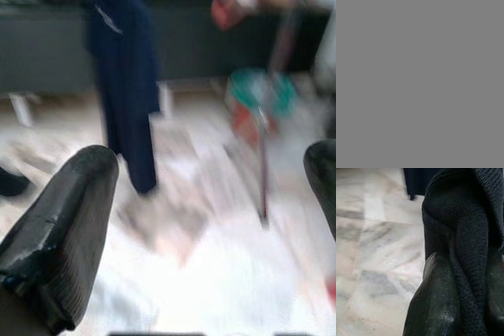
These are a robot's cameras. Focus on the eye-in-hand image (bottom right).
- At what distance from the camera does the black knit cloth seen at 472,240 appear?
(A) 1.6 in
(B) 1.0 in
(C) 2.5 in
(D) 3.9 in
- (C) 2.5 in
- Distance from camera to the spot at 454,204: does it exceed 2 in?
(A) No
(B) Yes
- (B) Yes
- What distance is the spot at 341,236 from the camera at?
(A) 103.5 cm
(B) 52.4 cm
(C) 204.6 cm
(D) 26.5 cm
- (A) 103.5 cm
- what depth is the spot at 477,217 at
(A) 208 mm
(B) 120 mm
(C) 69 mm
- (C) 69 mm
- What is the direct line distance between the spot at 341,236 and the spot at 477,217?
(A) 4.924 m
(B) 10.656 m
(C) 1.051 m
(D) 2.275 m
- (C) 1.051 m
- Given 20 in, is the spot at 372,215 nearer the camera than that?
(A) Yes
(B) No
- (B) No
